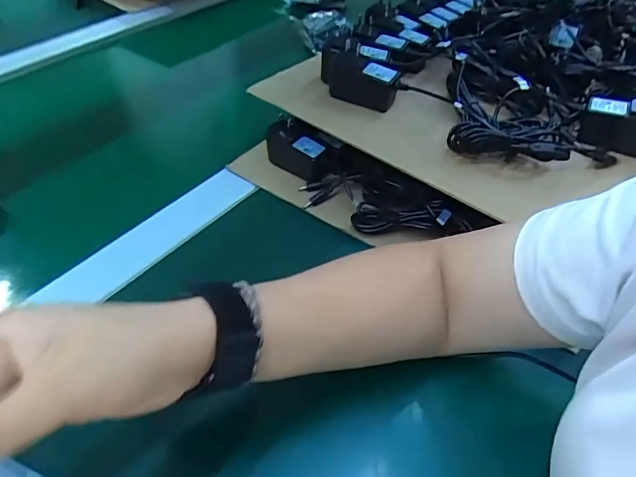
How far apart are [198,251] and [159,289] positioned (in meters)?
0.056

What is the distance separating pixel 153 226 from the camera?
482 millimetres

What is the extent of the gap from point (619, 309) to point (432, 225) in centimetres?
22.6

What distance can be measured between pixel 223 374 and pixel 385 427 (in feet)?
0.535

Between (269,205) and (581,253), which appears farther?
(269,205)

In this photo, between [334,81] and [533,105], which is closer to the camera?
[533,105]

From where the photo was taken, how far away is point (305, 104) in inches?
20.10

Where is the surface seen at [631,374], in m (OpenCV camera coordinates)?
(0.139, 0.060, 0.204)

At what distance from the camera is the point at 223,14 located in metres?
0.936

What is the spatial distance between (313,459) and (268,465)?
33 mm

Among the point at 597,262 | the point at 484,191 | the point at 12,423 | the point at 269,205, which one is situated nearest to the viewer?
the point at 12,423

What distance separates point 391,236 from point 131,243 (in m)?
0.253

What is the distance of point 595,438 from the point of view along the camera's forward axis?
0.674 feet

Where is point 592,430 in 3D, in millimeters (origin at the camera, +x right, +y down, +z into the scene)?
(124, 87, 209)

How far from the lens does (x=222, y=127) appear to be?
1196 mm

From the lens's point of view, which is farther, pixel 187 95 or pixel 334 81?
pixel 187 95

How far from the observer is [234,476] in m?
0.341

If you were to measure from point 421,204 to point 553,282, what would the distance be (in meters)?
0.212

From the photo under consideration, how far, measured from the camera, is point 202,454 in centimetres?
34.1

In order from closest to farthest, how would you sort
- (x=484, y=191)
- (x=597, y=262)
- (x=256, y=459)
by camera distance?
1. (x=597, y=262)
2. (x=256, y=459)
3. (x=484, y=191)

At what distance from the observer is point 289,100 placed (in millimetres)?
514

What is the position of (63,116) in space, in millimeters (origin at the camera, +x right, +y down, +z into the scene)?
(-587, -281, 1125)

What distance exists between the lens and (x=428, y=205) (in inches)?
17.48
